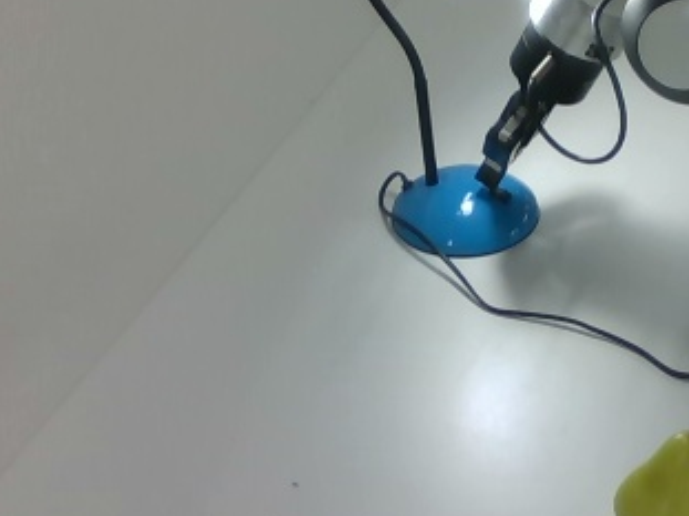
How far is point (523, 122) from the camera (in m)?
1.137
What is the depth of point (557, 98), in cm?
112.4
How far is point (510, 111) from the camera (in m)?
1.136
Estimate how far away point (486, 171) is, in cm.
121.3
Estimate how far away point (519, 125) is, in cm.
114.1
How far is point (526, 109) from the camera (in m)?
1.136
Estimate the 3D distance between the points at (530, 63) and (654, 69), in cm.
17.1
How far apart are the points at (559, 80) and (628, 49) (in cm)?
12.7
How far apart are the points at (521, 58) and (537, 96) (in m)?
0.034
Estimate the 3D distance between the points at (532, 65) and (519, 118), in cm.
5.0
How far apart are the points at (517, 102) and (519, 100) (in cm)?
0.3
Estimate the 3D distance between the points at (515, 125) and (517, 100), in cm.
2.0
